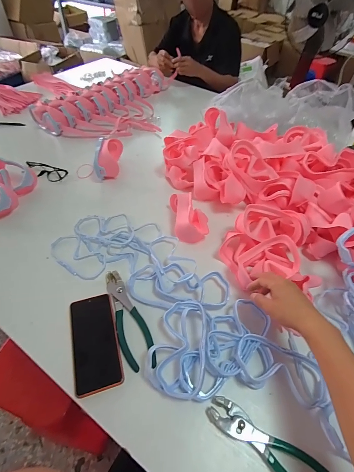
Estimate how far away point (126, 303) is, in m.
0.473
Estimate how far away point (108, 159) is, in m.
0.703
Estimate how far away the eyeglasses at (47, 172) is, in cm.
73.2
